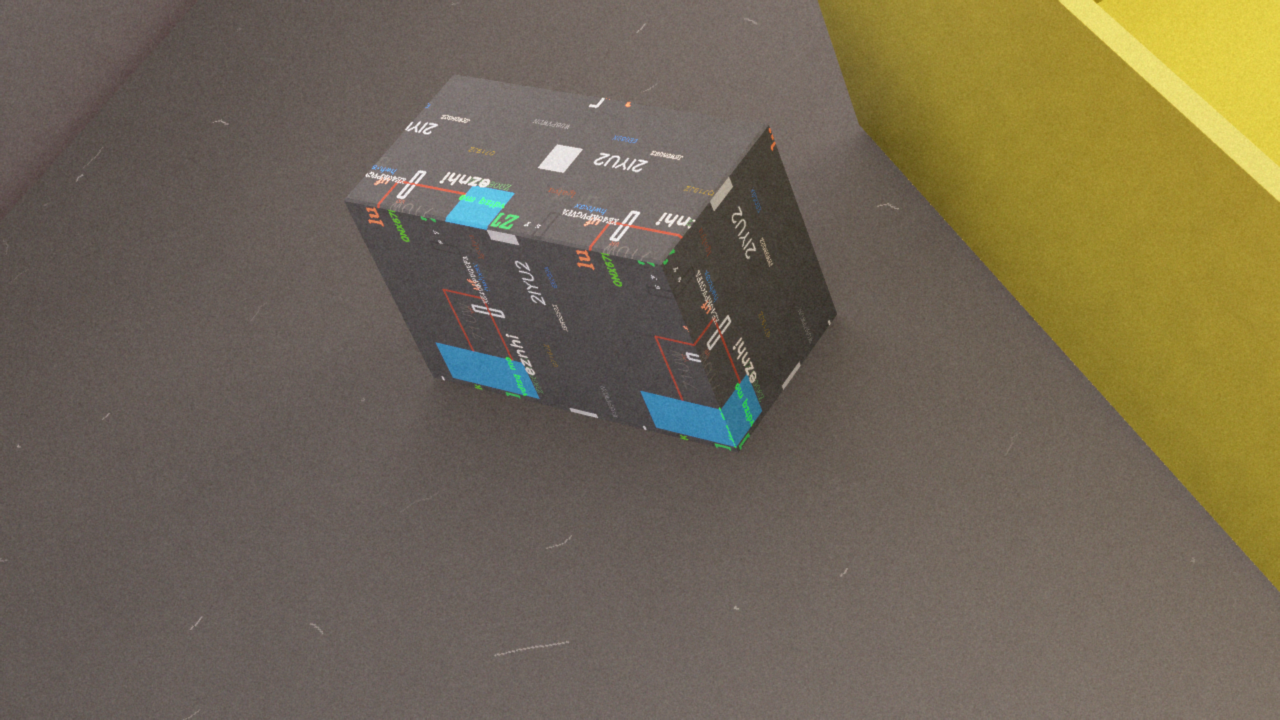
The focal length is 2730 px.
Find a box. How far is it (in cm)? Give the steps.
Position in the image: (597, 256)
Edge pixels: (353, 190), (835, 309)
Size in pixels = √((835 - 353)² + (309 - 190)²) = 496 px
Real size ≈ 15.3 cm
Depth = focal length × real size / size in pixels = 2730 × 15.3 / 496 = 84.2 cm
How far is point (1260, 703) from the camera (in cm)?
69.3
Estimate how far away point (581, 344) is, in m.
0.82
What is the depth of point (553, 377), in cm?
84.4
